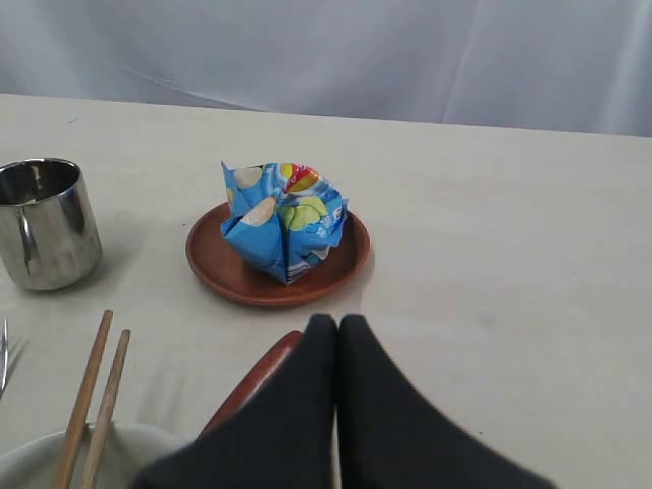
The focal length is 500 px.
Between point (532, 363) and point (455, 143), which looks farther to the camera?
point (455, 143)

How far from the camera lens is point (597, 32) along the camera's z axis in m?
0.753

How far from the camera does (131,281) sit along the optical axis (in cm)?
39.2

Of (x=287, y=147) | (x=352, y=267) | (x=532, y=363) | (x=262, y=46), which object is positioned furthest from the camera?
(x=262, y=46)

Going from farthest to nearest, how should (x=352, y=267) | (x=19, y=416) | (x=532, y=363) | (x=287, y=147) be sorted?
(x=287, y=147) > (x=352, y=267) > (x=532, y=363) > (x=19, y=416)

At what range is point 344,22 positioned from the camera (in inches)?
32.01

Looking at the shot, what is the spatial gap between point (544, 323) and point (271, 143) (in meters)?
0.370

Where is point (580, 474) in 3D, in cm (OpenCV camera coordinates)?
(14.1, 13.8, 28.1)

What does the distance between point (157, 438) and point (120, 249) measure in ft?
0.735

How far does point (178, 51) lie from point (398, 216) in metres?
0.604

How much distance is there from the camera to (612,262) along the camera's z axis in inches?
17.53

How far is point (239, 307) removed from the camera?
374 mm

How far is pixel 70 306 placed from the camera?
36.7 cm

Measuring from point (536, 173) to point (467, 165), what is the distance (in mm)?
77

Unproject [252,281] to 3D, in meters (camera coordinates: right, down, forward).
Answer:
(-0.057, 0.044, 0.393)

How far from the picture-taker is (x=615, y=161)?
2.014ft

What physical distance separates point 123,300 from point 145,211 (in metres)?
0.124

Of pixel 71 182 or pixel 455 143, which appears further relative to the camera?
pixel 455 143

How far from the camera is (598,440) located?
0.299 metres

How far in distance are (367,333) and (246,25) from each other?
0.837 meters

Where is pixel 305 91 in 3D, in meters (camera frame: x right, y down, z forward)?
(-0.036, -0.239, 0.896)

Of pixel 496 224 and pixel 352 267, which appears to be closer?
pixel 352 267

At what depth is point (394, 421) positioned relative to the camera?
7.2 centimetres
